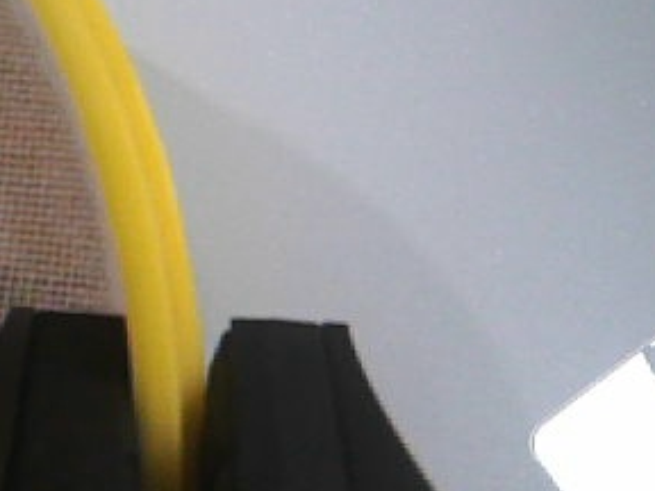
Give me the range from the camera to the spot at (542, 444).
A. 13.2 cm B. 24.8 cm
B. 24.8 cm
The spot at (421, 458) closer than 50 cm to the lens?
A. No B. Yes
B. Yes
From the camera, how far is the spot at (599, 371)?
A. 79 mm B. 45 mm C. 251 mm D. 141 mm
C. 251 mm
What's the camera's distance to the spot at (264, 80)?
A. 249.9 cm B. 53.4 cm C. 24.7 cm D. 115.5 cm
C. 24.7 cm
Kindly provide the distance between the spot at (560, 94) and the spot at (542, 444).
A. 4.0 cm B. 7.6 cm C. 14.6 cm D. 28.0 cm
B. 7.6 cm
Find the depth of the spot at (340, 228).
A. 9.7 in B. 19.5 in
A. 9.7 in
